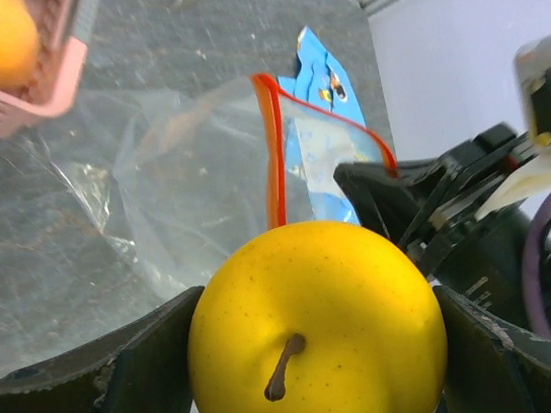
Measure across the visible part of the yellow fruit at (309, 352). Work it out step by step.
True size ≈ 7.0 cm
Endpoints: (188, 352), (446, 352)
Apparent size = 446 - 188 = 258 px
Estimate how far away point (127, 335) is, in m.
0.10
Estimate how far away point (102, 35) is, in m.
0.37
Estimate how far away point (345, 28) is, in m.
0.74
